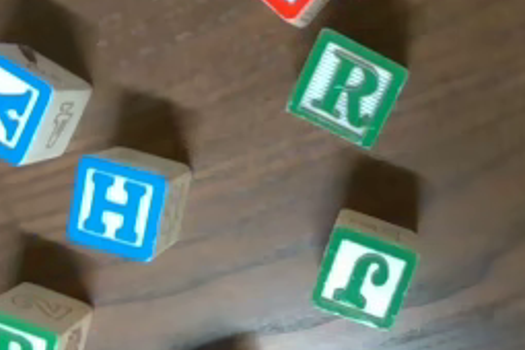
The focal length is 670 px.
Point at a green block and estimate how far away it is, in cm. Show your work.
Location: (351, 81)
Edge pixels: (306, 69), (391, 110)
Span in the image = sqrt((391 - 306)**2 + (110 - 69)**2) = 94 px
Actual span ~ 3.0 cm
Distance = focal length * actual span / span in the image = 670 * 3.0 / 94 = 21.4 cm
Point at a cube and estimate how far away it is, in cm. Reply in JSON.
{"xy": [29, 332], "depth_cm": 23.8}
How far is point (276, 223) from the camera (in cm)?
25.4
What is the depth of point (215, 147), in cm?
24.7
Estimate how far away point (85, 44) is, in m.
0.239
